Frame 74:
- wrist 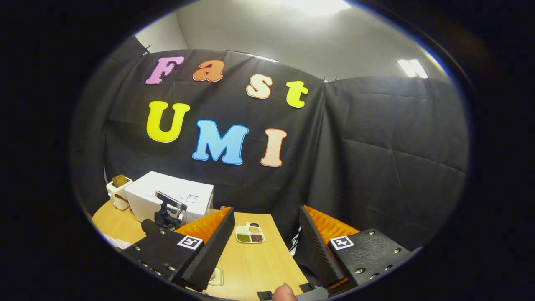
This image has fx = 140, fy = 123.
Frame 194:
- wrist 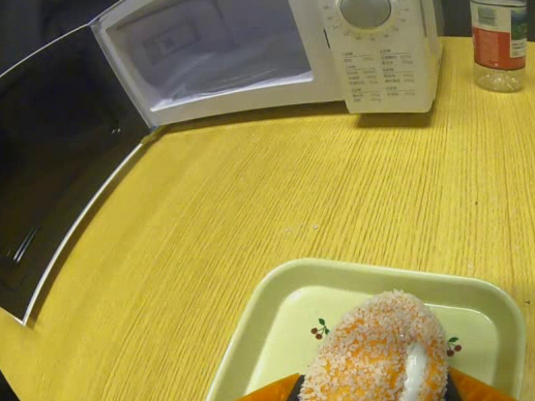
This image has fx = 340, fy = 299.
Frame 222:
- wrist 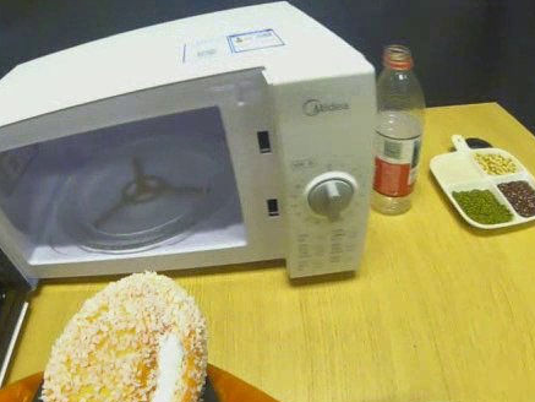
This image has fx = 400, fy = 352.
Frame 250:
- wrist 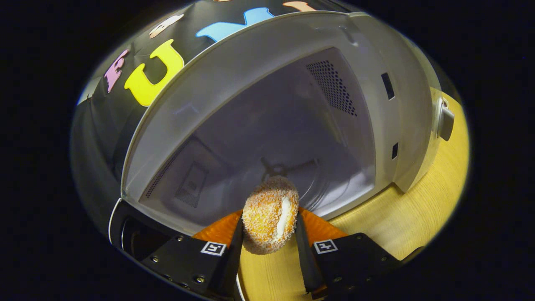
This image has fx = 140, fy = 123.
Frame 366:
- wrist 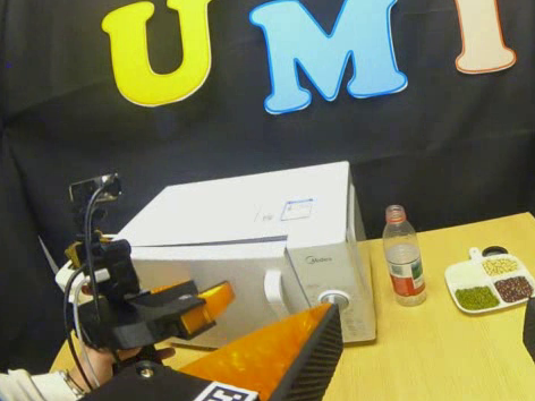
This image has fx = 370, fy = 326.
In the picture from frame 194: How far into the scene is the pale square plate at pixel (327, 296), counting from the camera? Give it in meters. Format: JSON {"answer_m": 0.185}
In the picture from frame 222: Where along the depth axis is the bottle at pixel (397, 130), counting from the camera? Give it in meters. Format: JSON {"answer_m": 0.397}
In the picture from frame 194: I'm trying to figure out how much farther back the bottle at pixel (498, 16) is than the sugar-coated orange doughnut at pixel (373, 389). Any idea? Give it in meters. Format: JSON {"answer_m": 0.115}
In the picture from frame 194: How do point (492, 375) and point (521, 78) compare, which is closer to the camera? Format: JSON {"answer": "point (492, 375)"}
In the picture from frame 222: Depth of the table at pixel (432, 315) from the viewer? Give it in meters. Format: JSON {"answer_m": 0.358}
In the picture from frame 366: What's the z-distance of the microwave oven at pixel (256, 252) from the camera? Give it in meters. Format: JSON {"answer_m": 0.483}
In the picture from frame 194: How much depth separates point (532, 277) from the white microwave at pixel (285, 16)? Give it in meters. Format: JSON {"answer_m": 0.162}
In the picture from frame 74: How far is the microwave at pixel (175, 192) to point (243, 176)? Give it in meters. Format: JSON {"answer_m": 0.474}
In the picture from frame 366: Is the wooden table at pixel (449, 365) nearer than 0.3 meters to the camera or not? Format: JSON {"answer": false}
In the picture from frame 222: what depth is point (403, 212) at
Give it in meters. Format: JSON {"answer_m": 0.474}
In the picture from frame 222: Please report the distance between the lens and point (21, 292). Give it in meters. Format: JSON {"answer_m": 0.370}
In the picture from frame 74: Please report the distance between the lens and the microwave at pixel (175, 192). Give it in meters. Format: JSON {"answer_m": 0.483}
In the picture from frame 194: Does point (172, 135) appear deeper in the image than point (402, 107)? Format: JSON {"answer": true}
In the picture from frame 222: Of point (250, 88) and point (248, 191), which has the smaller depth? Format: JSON {"answer": "point (250, 88)"}
